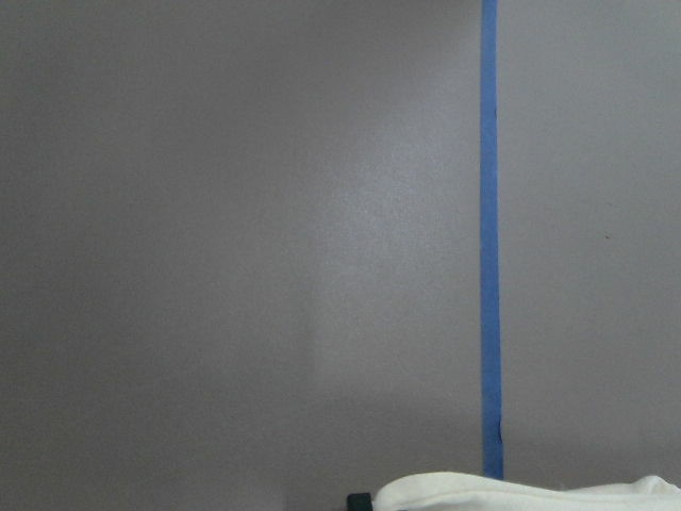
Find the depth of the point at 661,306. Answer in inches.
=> The camera is 10.2 in from the point at 661,306.
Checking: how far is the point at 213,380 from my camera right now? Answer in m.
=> It's about 0.174 m away.
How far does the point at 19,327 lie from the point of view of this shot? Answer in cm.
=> Estimated at 15.9 cm.
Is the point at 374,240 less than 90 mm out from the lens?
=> No.
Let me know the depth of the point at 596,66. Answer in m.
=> That's 0.303 m.
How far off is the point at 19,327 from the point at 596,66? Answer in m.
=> It comes to 0.329 m.
